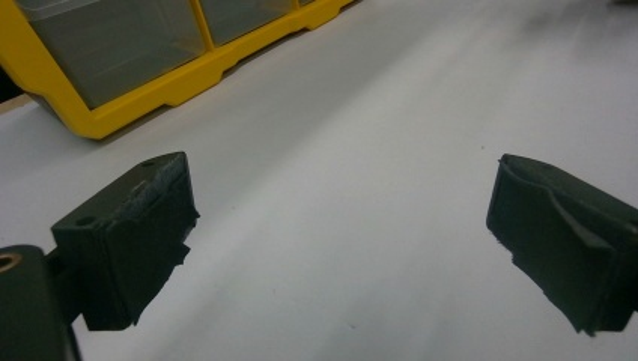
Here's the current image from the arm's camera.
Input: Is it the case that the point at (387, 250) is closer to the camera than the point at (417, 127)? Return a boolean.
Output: true
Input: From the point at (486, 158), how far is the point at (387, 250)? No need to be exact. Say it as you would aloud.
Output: nine centimetres
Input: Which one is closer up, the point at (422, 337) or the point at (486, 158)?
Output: the point at (422, 337)
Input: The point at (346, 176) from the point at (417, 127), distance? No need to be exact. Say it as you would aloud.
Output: seven centimetres
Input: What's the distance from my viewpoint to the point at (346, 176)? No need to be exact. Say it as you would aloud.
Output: twenty centimetres
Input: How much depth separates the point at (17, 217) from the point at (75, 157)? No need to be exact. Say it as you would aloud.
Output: four centimetres
